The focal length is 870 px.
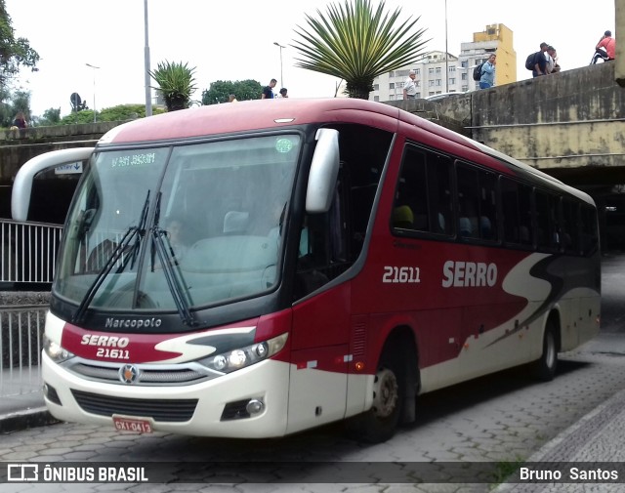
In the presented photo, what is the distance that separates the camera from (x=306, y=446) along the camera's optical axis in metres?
7.77

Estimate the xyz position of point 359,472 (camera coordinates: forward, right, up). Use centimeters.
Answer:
(677, 37, -175)

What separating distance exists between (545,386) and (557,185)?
327 centimetres

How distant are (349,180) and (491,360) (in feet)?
14.1

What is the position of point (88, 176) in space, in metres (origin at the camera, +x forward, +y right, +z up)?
(7.42, -1.91, 0.60)

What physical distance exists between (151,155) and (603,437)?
4468 mm

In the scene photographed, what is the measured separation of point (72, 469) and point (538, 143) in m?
13.7

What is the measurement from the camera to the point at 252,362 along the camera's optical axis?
19.9 feet

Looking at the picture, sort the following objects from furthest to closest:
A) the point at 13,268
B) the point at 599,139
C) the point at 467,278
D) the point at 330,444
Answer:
the point at 599,139 → the point at 13,268 → the point at 467,278 → the point at 330,444

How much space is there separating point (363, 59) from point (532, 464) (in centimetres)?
1280

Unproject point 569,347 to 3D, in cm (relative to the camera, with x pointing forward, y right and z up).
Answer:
(1433, 424, -166)

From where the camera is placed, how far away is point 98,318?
6.57m

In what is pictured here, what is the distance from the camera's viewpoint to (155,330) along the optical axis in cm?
626

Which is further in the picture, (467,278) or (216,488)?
(467,278)

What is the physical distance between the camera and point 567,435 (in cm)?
760

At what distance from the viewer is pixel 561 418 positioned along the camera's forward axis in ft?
31.1

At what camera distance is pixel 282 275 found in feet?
20.7

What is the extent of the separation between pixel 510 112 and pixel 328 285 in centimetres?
1274

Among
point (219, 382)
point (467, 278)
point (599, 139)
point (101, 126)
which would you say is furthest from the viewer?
point (101, 126)

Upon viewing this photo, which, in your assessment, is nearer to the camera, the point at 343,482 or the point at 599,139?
the point at 343,482

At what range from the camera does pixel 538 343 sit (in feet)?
41.3

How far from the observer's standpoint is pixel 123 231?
672 centimetres

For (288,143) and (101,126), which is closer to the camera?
(288,143)
